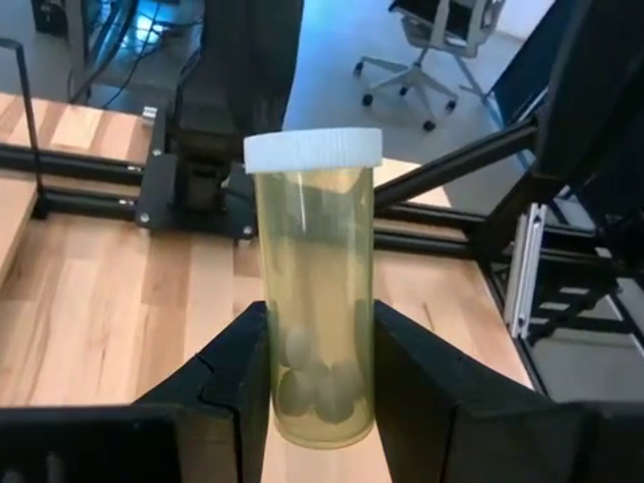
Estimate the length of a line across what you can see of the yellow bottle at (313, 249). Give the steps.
True size ≈ 6.2 cm
Endpoints: (313, 129), (313, 448)
Size in the image = 448 − 129 = 319 px
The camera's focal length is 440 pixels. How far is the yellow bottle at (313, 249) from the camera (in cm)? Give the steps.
Distance from the camera = focal length × true size / size in the image = 440 × 6.2 / 319 = 8.6 cm
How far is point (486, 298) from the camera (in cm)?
52.4
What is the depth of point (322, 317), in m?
0.09
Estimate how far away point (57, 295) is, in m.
0.39
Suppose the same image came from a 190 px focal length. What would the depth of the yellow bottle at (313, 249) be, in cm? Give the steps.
Distance from the camera = focal length × true size / size in the image = 190 × 6.2 / 319 = 3.7 cm
